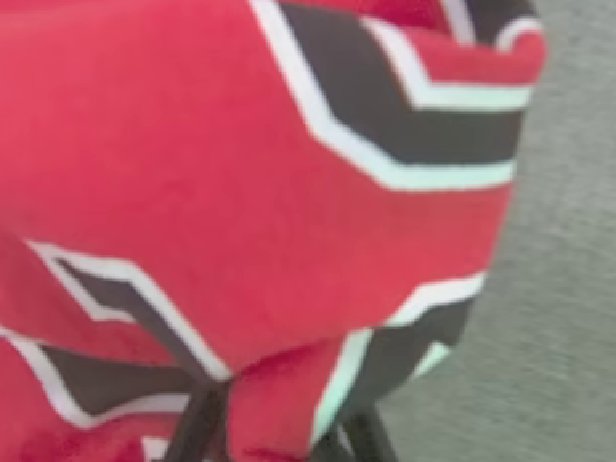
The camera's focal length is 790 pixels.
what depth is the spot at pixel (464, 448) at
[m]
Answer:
Roughly 0.174 m.
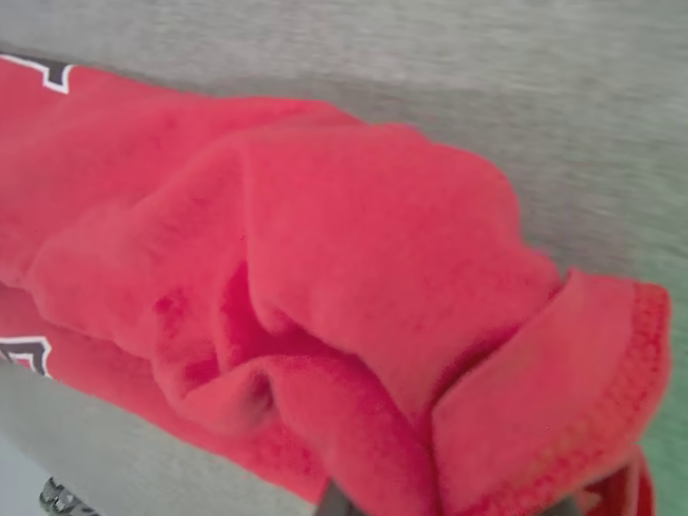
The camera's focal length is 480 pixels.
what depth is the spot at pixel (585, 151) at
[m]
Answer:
Roughly 0.098 m.
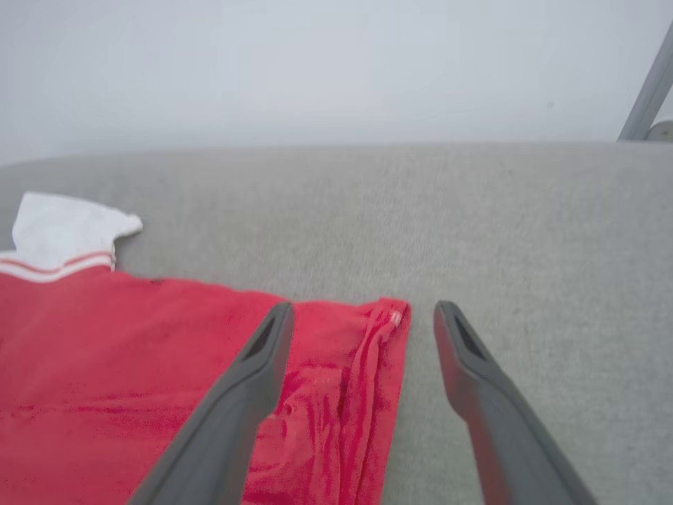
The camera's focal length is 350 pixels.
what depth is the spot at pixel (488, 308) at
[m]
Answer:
Roughly 0.227 m.
